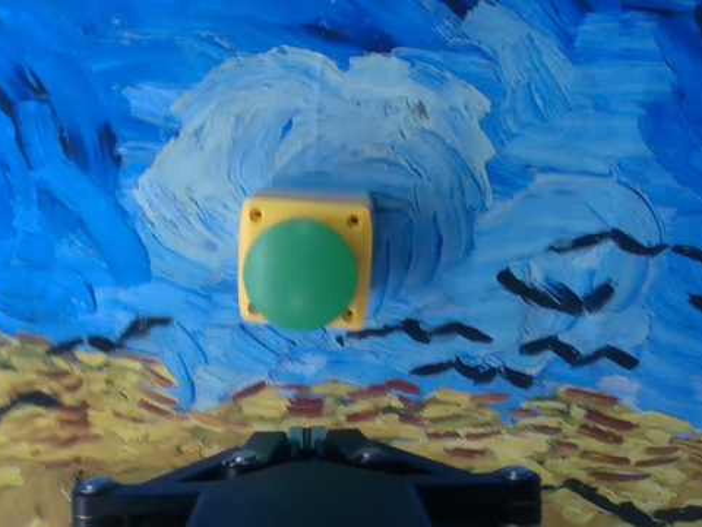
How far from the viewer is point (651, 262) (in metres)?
0.42

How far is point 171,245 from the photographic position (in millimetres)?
429

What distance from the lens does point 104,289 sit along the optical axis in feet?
1.44

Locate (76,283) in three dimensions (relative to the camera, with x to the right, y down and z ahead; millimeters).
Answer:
(-184, 13, 437)

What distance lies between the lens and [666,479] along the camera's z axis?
0.45 m

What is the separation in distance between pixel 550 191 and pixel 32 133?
1.076 ft

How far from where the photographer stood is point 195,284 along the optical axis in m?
0.43

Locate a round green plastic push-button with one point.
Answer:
(302,274)

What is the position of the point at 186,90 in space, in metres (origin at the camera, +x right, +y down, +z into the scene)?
(-0.102, -0.108, 0.406)

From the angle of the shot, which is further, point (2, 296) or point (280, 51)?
point (2, 296)

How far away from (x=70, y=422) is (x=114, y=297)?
0.10 metres

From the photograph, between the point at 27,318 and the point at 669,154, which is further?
the point at 27,318

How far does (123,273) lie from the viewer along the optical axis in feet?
1.43

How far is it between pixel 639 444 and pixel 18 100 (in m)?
0.46

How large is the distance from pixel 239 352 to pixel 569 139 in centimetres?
24.9

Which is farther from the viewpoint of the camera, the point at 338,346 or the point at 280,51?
the point at 338,346

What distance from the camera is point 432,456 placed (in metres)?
0.45

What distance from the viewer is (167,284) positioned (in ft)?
1.43
